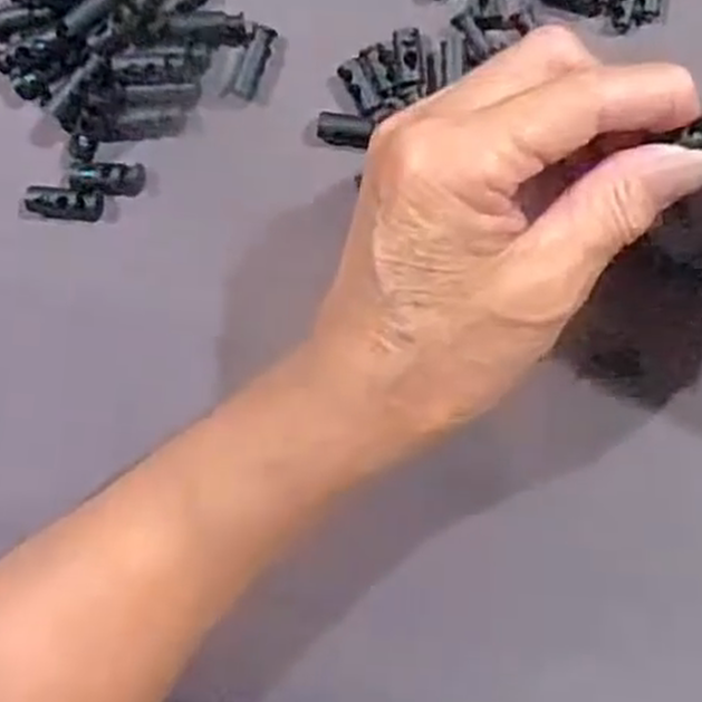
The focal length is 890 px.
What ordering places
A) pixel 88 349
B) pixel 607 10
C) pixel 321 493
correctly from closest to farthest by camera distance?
pixel 321 493
pixel 607 10
pixel 88 349

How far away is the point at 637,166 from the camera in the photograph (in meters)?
0.223

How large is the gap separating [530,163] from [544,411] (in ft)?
0.334

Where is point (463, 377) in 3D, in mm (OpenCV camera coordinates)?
(28, 6, 223)

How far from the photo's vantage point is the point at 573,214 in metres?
0.222

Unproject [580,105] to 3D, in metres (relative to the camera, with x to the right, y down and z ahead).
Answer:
(0.056, -0.060, 0.211)

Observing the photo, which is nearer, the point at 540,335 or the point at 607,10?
the point at 540,335

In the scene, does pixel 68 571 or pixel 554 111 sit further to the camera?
pixel 68 571

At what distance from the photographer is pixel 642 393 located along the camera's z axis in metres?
0.287

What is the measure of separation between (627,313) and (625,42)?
8.9cm

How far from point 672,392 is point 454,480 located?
0.248 feet

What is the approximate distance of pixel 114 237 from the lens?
22.31 inches

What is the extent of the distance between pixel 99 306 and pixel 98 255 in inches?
1.27

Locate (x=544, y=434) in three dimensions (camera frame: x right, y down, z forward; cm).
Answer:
(6.2, 2.7, 28.9)

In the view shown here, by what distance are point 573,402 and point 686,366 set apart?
0.126 ft

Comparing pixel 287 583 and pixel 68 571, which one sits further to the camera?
pixel 287 583

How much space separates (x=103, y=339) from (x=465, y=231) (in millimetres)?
403

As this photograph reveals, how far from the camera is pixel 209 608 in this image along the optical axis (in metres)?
0.260

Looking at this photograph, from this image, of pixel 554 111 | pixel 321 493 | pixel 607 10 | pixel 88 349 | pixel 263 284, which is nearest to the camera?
pixel 554 111

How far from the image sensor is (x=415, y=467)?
29.0 cm

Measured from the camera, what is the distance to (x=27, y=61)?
0.296 meters

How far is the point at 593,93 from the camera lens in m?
0.210

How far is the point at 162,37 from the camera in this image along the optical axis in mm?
295
